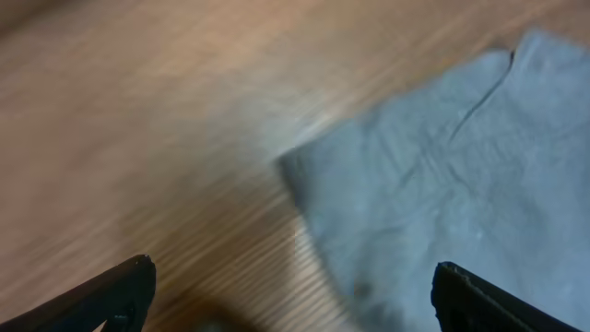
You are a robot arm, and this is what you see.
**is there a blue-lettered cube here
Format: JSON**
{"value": false}

